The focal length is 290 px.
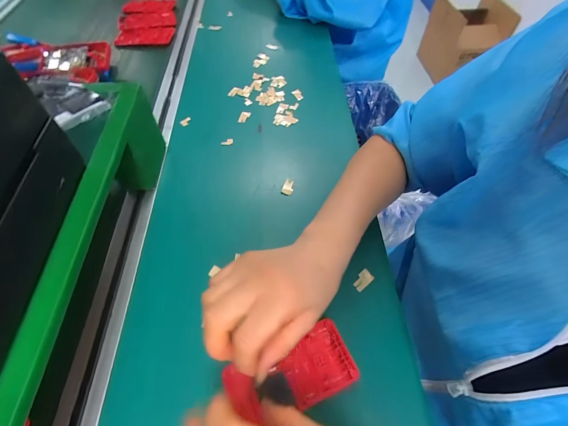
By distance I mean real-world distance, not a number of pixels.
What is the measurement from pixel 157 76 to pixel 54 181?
0.534 meters

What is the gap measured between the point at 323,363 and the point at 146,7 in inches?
32.60

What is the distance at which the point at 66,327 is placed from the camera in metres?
0.327

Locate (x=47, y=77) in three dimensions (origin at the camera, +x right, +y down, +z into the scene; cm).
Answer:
(-42.5, -24.4, 52.1)

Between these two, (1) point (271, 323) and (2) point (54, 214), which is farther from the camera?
(2) point (54, 214)

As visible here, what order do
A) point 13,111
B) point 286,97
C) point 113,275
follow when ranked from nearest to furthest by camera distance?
point 13,111
point 113,275
point 286,97

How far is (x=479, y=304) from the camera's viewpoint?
231mm

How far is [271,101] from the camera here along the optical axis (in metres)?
0.520

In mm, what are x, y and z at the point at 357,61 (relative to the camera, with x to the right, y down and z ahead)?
(213, -436, 837)

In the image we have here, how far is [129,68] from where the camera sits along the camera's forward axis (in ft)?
2.159

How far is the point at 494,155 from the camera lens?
213mm

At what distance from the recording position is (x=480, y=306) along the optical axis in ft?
0.752

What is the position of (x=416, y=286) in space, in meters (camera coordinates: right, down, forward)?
(0.169, 0.093, 0.368)

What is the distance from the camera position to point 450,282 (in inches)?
10.13

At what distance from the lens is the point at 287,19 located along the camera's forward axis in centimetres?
68.6

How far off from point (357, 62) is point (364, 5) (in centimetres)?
16.1

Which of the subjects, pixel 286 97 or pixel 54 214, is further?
pixel 286 97

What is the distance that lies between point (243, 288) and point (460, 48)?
1820mm

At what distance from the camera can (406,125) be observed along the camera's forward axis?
322 millimetres

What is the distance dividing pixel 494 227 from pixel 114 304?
425 mm

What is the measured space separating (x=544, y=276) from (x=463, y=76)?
19.2 cm

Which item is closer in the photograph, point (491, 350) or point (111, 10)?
point (491, 350)

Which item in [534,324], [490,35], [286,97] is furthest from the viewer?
[490,35]
